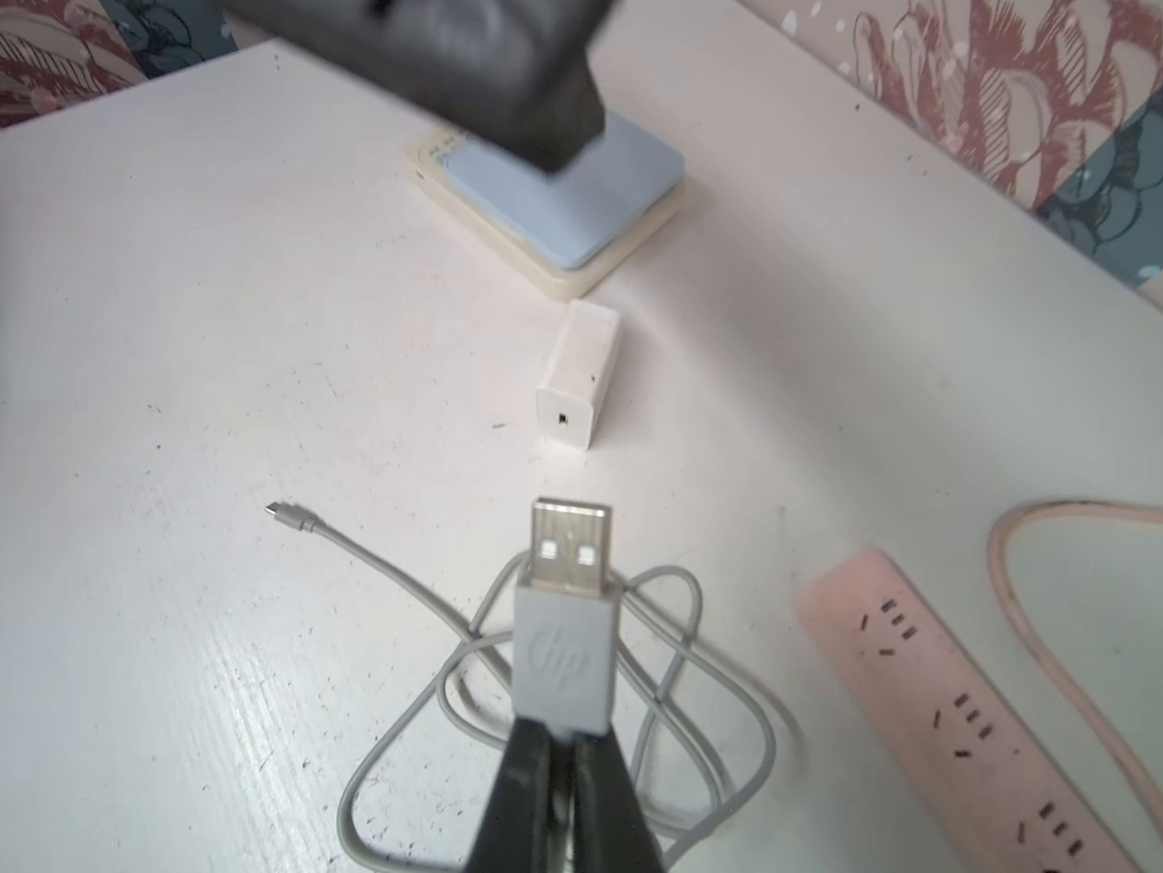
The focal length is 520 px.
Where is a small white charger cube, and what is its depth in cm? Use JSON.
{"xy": [576, 380], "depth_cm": 25.8}
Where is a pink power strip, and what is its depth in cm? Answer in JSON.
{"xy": [1026, 830], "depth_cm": 20.2}
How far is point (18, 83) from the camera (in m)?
0.45
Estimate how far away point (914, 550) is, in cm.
27.7
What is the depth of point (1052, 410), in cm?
31.6
